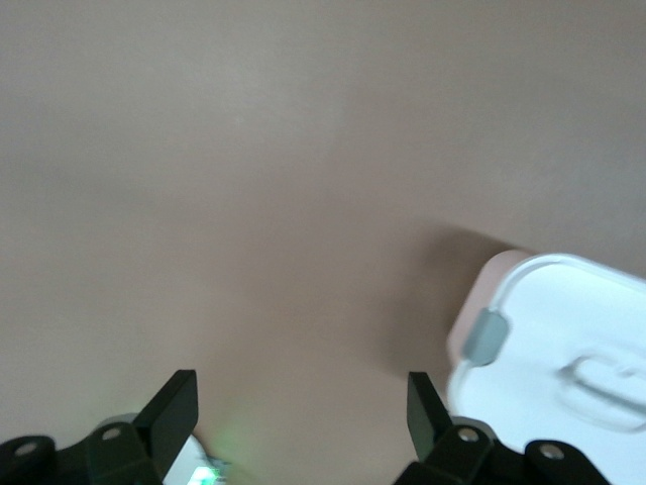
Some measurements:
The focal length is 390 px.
sideways alignment to the box at column 564, row 354	Right 11.0 inches
the box at column 564, row 354 along-axis offset from the fingertips	10.6 inches
